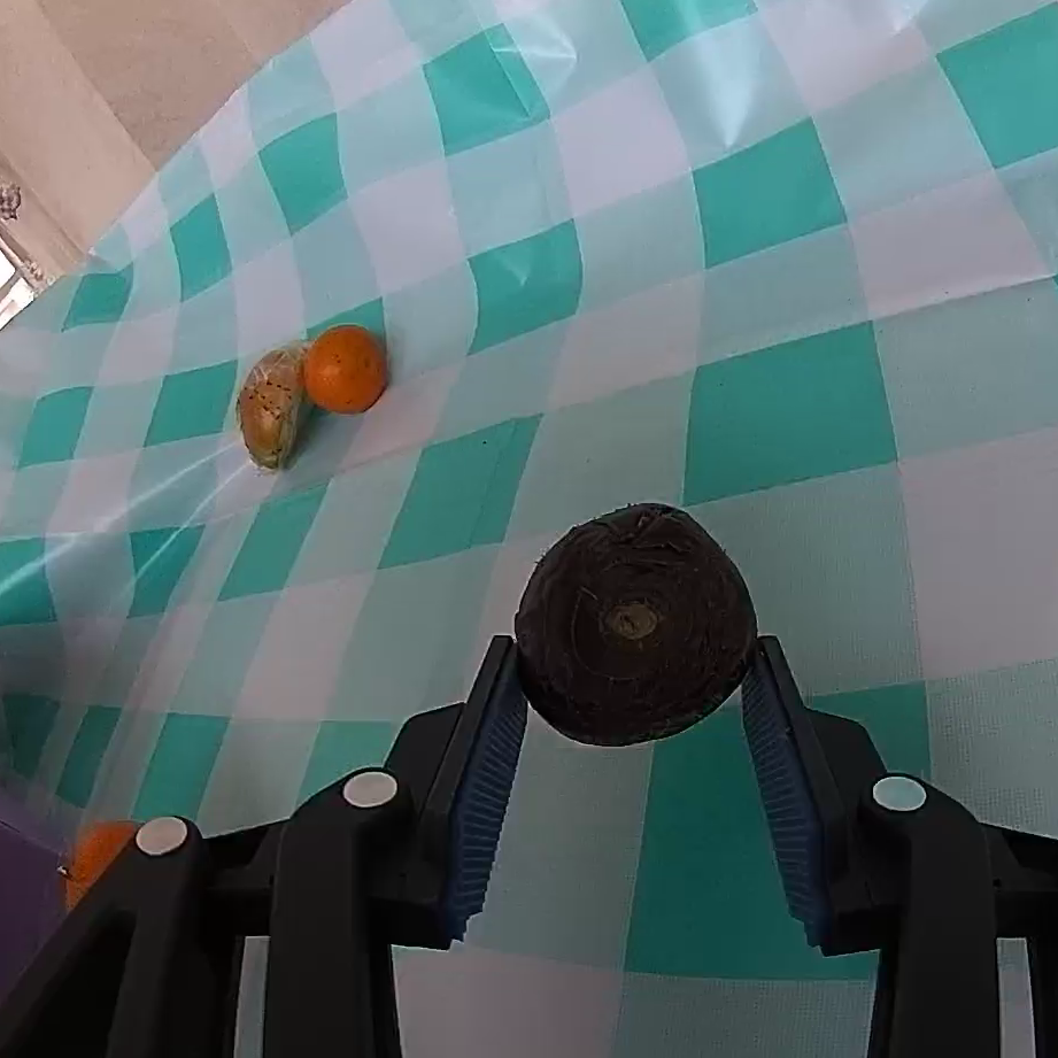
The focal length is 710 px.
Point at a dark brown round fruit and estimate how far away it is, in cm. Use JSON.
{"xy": [632, 622], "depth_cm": 11.5}
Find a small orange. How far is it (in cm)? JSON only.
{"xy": [345, 367], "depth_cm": 30.4}
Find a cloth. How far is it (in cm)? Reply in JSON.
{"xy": [1016, 191], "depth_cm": 19.7}
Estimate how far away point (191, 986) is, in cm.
4.8
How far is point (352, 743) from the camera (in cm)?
18.4
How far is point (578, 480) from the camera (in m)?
0.21
